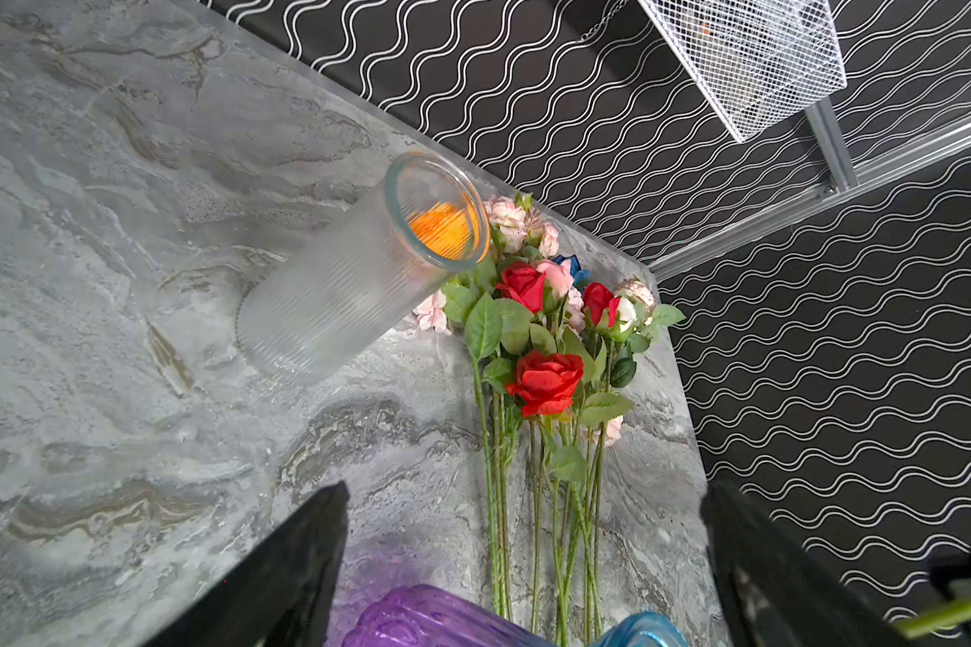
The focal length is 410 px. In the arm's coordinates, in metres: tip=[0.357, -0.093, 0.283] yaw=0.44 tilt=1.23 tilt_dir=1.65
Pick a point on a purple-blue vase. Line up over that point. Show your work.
Purple-blue vase: pixel (419, 624)
Going straight down, the gripper lands at: (206, 555)
Error right in the image ≈ 0.108 m
Error up in the image ≈ -0.033 m
Image right, in the arm's axes = (cos(yaw), sin(yaw)) = (cos(0.44), sin(0.44)) = (0.905, 0.426)
Image up, in the arm's axes = (-sin(yaw), cos(yaw)) = (-0.426, 0.905)
Move = error right × image right + error up × image up = 0.108 × (0.905, 0.426) + (-0.033) × (-0.426, 0.905) = (0.112, 0.016) m
Goal = tip + move = (0.357, -0.093) + (0.112, 0.016) = (0.469, -0.077) m
Distance to move = √(0.112² + 0.016²) = 0.113 m
Lined up already (within 0.02 m)? 0.113 ≥ 0.02, so no
